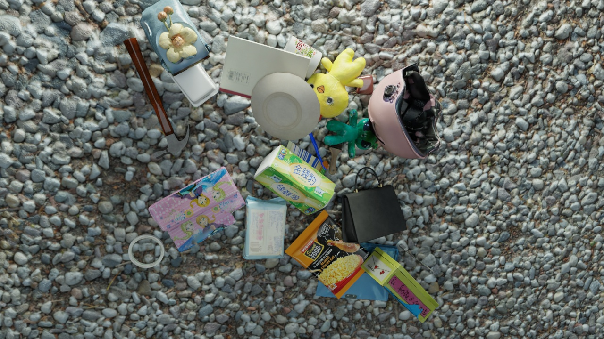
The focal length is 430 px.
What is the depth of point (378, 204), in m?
1.179
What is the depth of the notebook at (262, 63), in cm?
110.9
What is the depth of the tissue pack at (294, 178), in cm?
116.9
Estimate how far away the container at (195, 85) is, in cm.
109.8
